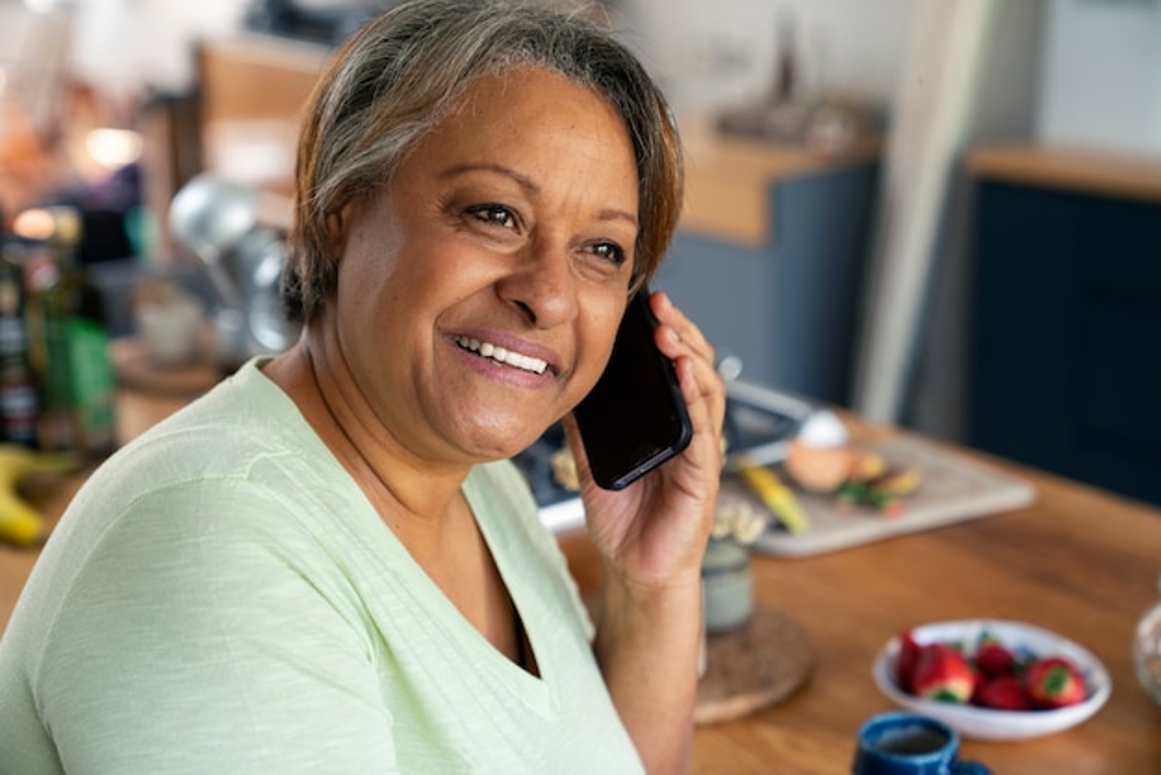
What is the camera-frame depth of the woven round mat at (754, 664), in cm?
138.2
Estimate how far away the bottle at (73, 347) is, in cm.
195.4
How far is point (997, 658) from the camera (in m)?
1.342
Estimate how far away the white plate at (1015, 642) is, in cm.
132.6
